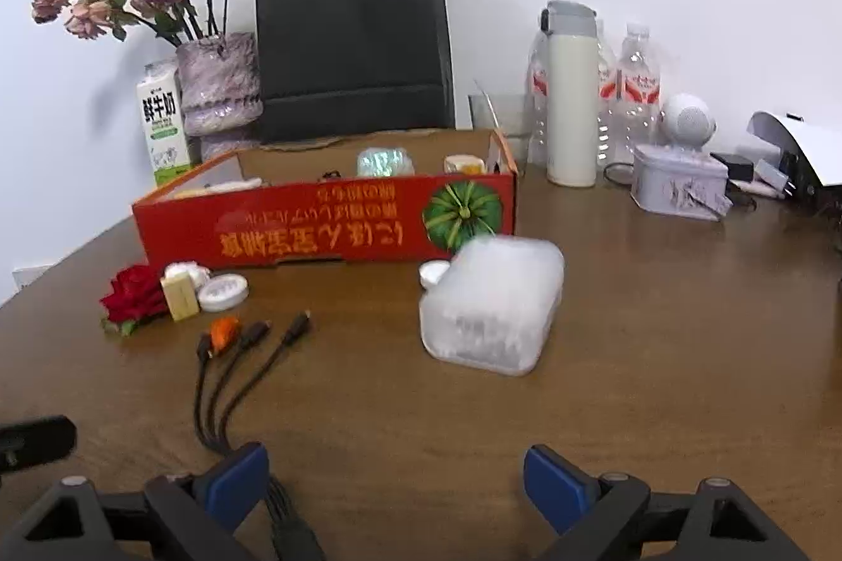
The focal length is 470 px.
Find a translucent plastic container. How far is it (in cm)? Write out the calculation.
Pixel: (490, 312)
Opposite edges: (433, 287), (553, 313)
Size in the image = sqrt((553 - 433)^2 + (313 - 287)^2) = 123 px
Real size: about 6.5 cm
Depth = focal length * real size / size in the image = 470 * 6.5 / 123 = 24.8 cm
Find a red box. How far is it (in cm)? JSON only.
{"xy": [300, 215], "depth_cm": 34.7}
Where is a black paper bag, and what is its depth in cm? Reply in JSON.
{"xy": [353, 32], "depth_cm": 50.5}
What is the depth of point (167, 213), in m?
0.35
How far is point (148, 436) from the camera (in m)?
0.22
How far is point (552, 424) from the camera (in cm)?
20.7
